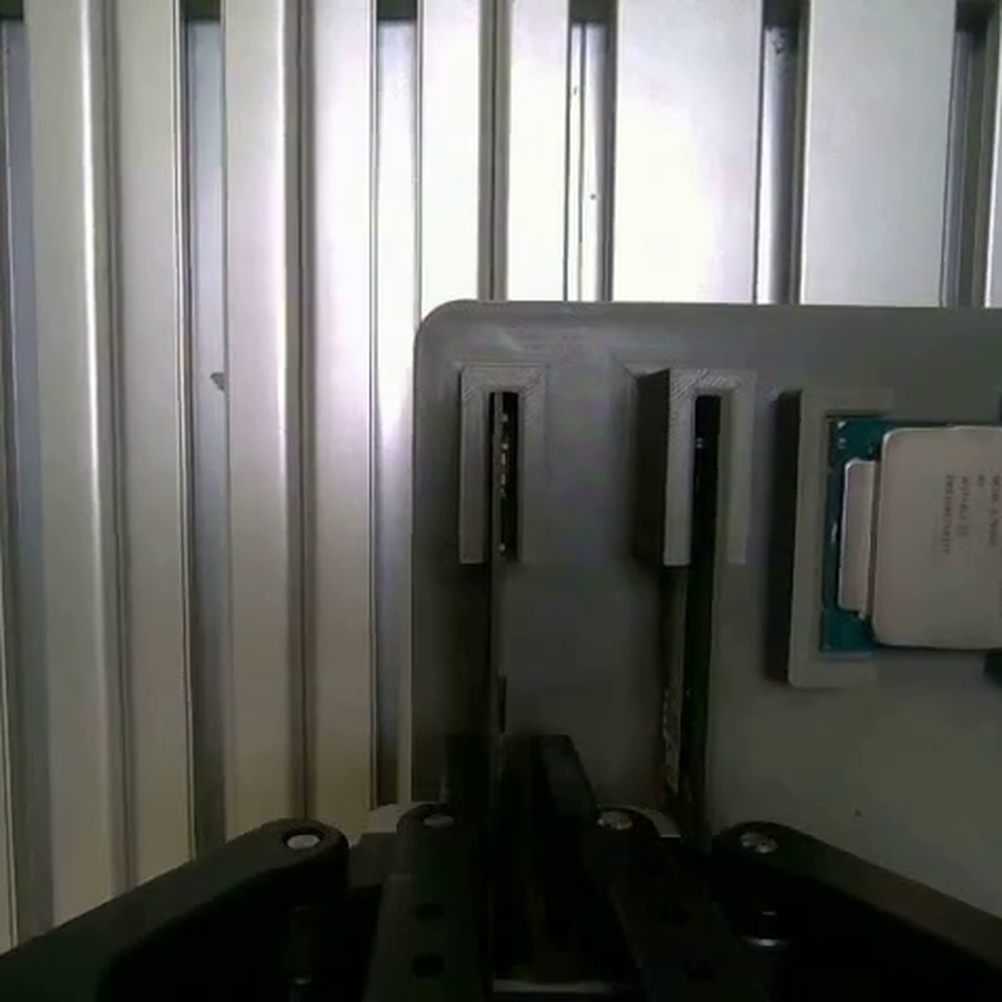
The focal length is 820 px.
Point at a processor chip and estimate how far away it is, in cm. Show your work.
Location: (961, 522)
Edge pixels: (960, 649), (966, 426)
Apparent size = sqrt((966 - 960)^2 + (649 - 426)^2) = 223 px
Physical size ≈ 4.3 cm
Distance from the camera = focal length * physical size / apparent size = 820 * 4.3 / 223 = 15.8 cm
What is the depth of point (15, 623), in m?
0.180
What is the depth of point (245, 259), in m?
0.174
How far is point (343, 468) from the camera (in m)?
0.177
